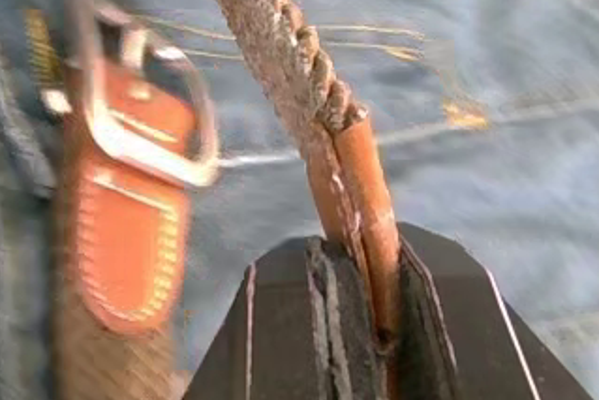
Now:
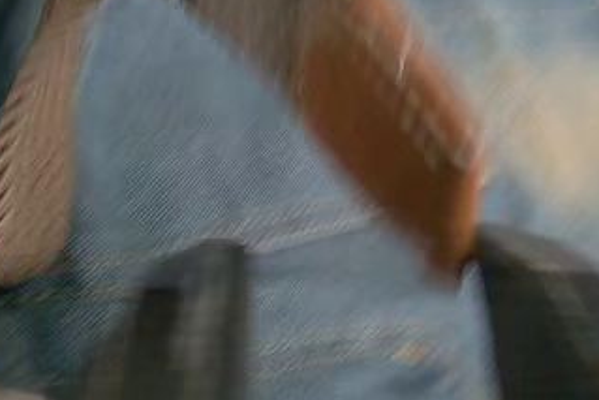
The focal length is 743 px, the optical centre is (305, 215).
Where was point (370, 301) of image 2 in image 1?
[366, 7]
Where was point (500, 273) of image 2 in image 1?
on the gripper
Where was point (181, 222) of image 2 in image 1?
out of view
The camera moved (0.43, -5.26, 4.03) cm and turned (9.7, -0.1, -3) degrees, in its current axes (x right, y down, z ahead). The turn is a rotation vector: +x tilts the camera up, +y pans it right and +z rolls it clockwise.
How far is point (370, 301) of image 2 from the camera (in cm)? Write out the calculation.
In image 1: (366, 7)
Lens distortion: small
Corrected for the turn = (366, 7) rotated by (-9.7, 0.1, 3) degrees = (373, 141)
Shift in y = 141 − 301 = -160 px
Pixels from centre = 141 − 215 = -74 px
Depth = (focal length × move down − pixels from centre × move ahead) / shift = (743 × (-5.26) − (-74) × 4.03) / (-160) = (-3908.18 − (-298.22)) / (-160) = -3609.96 / (-160) = 22.6 cm
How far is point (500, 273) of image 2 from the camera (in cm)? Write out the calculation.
In image 1: it moves with the camera, so can't triangulate
Estimated depth ≈ 8.3 cm
